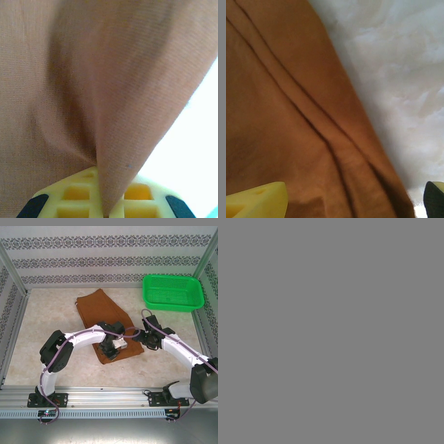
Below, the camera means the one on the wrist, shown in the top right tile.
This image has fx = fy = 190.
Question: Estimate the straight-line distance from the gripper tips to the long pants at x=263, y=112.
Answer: 150 millimeters

